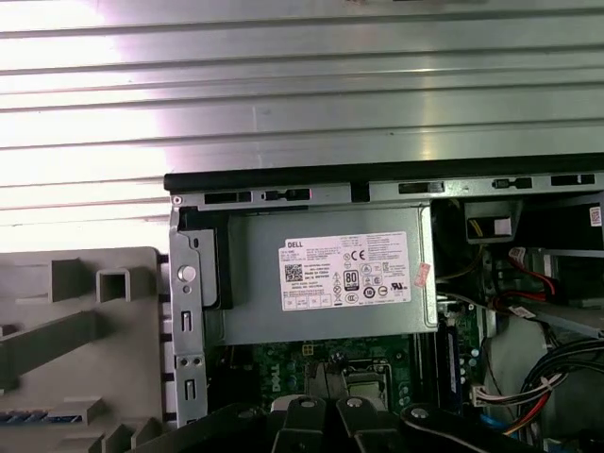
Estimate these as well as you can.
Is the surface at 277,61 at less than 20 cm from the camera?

no

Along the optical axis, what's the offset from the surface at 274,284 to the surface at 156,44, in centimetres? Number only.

16.3

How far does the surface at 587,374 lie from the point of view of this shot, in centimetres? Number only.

38.2

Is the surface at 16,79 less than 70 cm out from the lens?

yes

